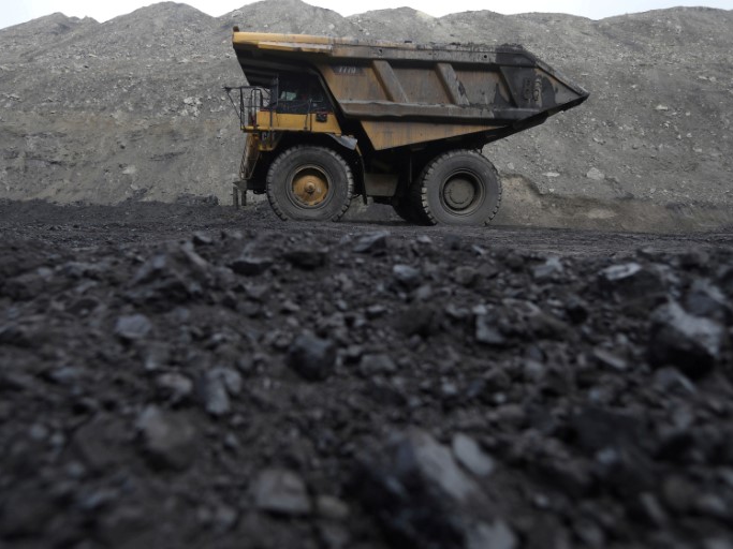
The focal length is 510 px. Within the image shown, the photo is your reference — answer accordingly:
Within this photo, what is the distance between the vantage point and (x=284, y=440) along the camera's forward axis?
1.57 m

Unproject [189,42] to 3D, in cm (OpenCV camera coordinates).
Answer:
(-687, -900, 1952)

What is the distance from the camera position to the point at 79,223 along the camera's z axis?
6.94 m

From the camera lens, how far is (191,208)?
1004 centimetres

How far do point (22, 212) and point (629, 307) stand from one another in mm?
10132

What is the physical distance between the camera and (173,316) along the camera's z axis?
2055 millimetres

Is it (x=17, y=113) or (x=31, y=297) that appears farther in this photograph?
(x=17, y=113)

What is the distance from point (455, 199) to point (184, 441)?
6.52 m

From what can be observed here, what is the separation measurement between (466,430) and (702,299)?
50.7 inches

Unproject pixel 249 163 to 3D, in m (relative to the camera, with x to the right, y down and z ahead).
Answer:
(-1.73, -1.63, 7.46)

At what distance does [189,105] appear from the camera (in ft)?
46.9

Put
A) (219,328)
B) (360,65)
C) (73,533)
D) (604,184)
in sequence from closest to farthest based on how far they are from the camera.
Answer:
(73,533) → (219,328) → (360,65) → (604,184)

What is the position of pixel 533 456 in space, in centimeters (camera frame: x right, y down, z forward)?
(46, 50, 144)

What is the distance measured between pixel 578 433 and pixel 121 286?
1.96m

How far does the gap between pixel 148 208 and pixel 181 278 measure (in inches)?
339

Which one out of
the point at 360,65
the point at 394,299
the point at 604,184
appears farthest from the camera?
the point at 604,184

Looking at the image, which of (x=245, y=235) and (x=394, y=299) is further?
(x=245, y=235)

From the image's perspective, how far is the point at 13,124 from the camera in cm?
1324

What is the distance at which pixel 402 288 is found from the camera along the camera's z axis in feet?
8.11

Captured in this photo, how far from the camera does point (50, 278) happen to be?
236 cm

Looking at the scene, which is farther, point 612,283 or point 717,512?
point 612,283

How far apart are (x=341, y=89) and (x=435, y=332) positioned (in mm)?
5527

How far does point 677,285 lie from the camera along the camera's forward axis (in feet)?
7.79
